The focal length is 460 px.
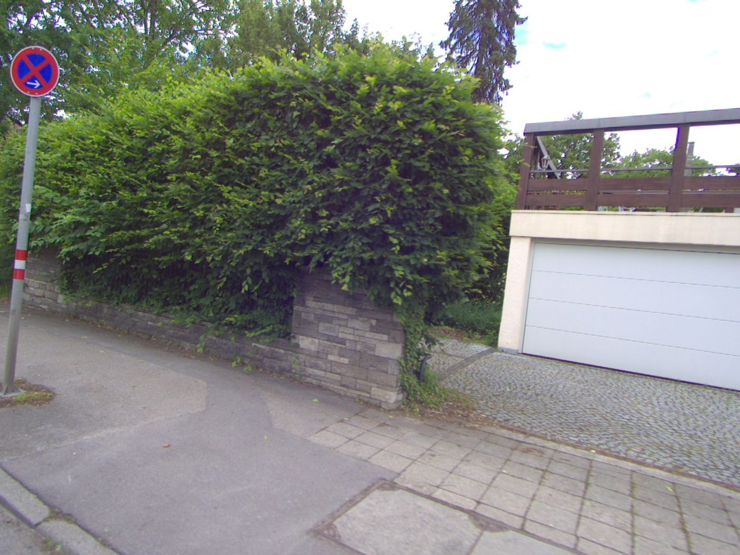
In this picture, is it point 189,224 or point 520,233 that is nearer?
point 189,224

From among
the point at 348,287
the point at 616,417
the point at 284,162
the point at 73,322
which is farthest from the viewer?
the point at 73,322

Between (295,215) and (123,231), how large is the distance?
320 centimetres

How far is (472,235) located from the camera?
547 cm

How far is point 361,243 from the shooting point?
15.0ft

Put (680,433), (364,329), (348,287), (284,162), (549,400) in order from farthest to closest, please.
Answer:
(549,400), (680,433), (364,329), (284,162), (348,287)

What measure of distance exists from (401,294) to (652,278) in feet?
23.3

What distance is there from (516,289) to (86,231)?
841cm

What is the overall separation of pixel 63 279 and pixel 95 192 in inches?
106

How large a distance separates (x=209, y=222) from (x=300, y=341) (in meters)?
1.87

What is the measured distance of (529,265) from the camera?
10.3 m

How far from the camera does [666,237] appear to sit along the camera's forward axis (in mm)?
9014

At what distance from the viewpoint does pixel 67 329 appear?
23.3ft

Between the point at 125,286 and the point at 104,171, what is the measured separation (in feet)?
7.18

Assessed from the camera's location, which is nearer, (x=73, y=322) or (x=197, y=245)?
(x=197, y=245)

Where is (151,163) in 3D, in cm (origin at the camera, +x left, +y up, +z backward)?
(295, 148, -610)

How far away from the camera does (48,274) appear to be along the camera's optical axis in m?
8.65

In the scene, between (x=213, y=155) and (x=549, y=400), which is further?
(x=549, y=400)

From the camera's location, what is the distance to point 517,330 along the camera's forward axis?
10.3 metres

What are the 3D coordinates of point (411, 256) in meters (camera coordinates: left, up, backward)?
(-0.43, 0.20, -4.74)

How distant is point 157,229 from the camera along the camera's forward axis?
6.43m

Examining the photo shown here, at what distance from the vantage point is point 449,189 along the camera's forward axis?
15.2 ft

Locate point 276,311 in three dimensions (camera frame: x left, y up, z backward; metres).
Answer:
(1.26, -0.45, -6.11)
